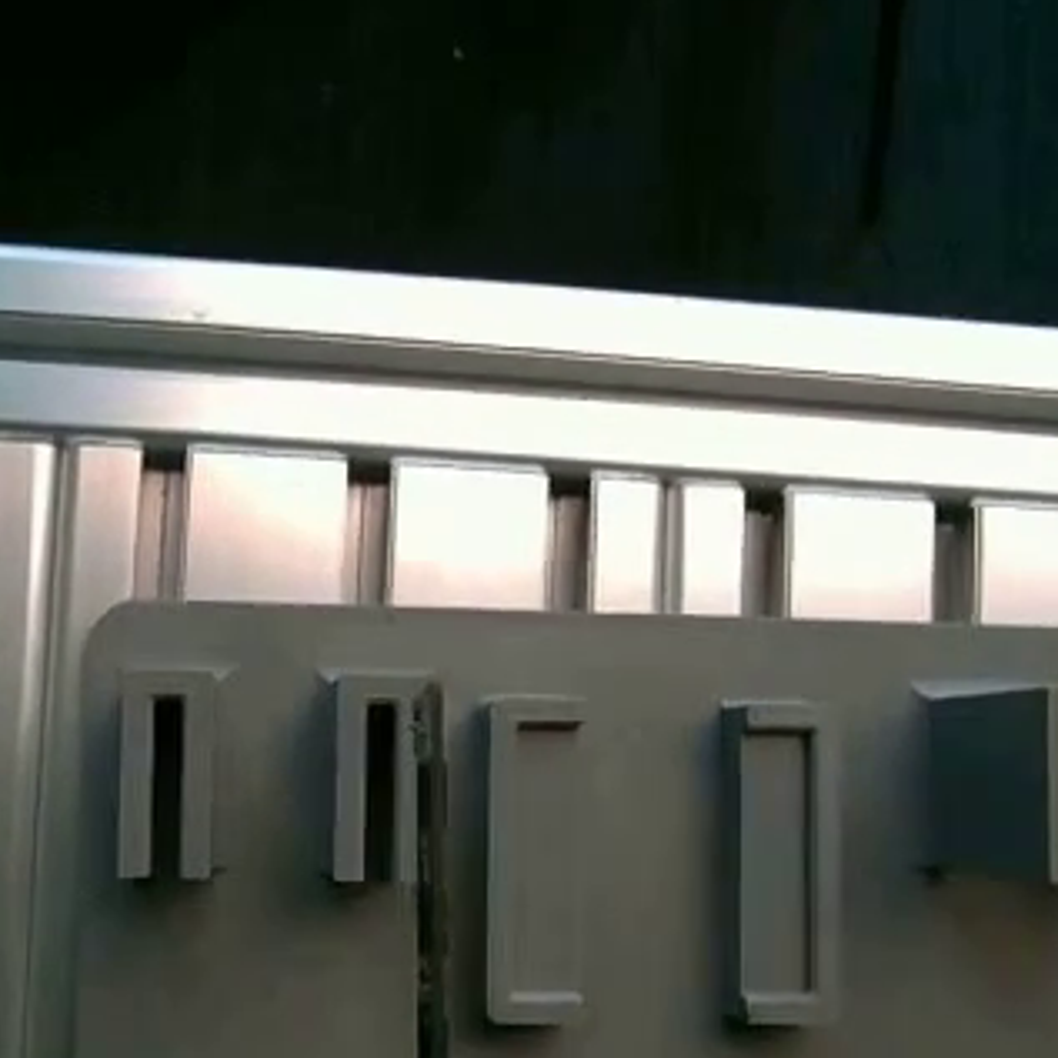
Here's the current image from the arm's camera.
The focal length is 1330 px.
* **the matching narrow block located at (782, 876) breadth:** 2 cm
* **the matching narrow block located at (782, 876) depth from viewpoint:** 24 cm
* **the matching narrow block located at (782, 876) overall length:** 6 cm
